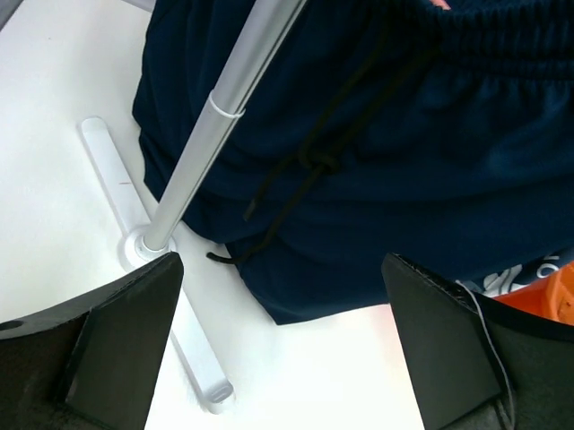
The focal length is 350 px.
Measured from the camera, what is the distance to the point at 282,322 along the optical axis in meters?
0.423

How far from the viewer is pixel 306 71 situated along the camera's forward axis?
24.2 centimetres

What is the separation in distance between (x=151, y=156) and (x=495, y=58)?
0.400m

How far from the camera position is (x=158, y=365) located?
0.401 feet

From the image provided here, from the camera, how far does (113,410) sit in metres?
0.091

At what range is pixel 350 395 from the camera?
1.429ft

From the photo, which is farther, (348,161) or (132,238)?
(132,238)

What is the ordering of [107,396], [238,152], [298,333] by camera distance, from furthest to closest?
[298,333] → [238,152] → [107,396]

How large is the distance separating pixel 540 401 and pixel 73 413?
0.093 metres

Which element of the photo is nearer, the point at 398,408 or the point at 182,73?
the point at 182,73

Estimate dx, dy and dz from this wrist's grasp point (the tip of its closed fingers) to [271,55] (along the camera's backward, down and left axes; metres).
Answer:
(-0.034, -0.105, 0.007)

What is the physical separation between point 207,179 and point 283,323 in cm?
19.5

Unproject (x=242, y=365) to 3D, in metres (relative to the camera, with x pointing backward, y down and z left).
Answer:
(-0.395, 0.167, 0.052)

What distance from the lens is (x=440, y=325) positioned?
3.79 inches

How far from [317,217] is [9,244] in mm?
310

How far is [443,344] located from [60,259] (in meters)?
0.387

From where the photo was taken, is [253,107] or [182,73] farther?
[182,73]

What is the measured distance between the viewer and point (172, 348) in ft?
1.207

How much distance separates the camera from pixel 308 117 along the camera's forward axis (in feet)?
0.838

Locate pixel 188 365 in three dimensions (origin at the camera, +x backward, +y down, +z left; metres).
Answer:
(-0.358, 0.151, 0.103)

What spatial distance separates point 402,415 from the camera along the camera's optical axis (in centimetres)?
45.5

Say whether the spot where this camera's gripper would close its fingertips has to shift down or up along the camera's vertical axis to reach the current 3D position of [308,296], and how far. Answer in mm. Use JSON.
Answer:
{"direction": "down", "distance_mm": 59}

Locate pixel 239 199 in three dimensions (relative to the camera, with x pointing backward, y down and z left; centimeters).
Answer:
(-34.6, -1.9, 4.8)

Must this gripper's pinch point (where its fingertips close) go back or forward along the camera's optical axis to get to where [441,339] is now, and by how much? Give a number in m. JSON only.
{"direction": "back", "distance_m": 0.053}

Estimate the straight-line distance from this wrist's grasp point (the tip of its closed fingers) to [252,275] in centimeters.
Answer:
26.0

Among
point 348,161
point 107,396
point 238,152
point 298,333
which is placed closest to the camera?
point 107,396

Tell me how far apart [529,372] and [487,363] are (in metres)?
0.013
